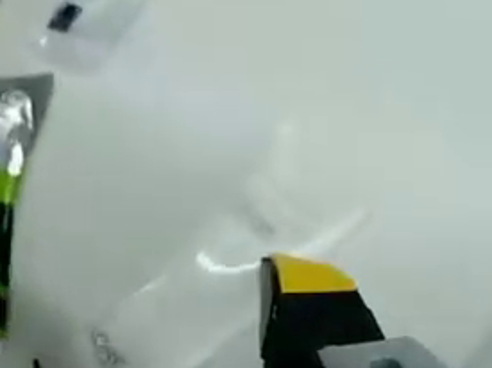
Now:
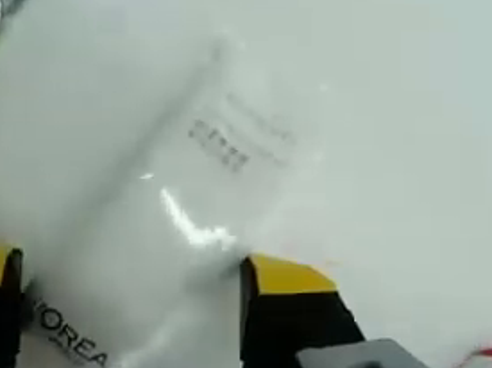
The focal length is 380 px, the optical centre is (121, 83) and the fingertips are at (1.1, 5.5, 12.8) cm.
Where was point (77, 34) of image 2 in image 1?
[84, 149]
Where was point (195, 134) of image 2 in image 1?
[222, 206]
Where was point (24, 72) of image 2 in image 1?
[56, 191]
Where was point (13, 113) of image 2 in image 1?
[53, 221]
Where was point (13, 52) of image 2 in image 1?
[42, 178]
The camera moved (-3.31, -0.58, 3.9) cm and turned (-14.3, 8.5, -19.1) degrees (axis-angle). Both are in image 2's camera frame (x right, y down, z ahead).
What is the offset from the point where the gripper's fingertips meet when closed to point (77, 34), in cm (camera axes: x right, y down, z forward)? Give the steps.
In image 1: (84, 149)
Lens distortion: small
Without the rotation = (84, 149) rotated by (14.3, -8.5, 19.1) degrees = (23, 30)
Parallax in x = 23 − 77 = -54 px
Pixels from centre = 23 − 121 = -98 px
Depth = (focal length × move right − pixels from centre × move ahead) / parallax = (380 × (-3.31) − (-98) × 3.9) / (-54) = (-1257.8 − (-382.2)) / (-54) = -875.6 / (-54) = 16.2 cm
Right of the camera = (x − centre x) × depth / focal length = (77 − 121) × 16.2 / 380 = -1.9 cm
Down from the camera = (y − centre y) × depth / focal length = (34 − 83) × 16.2 / 380 = -2.1 cm
From the fingertips = (right, down, depth) − fingertips = (-1.9, -2.1, 16.2) − (1.1, 5.5, 12.8) = (-3.0, -7.6, 3.4) cm
Between the fingers? no
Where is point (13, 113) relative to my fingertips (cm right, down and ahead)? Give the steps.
In image 1: (53, 221)
Lens distortion: too large to triangulate
Depth by eye ≈ 14.6 cm
Right of the camera ≈ -4.3 cm
Down from the camera ≈ 1.2 cm
From the fingertips = (right, down, depth) − fingertips = (-4.3, 1.2, 14.6) − (1.1, 5.5, 12.8) = (-5.4, -4.3, 1.8) cm
Between the fingers? no
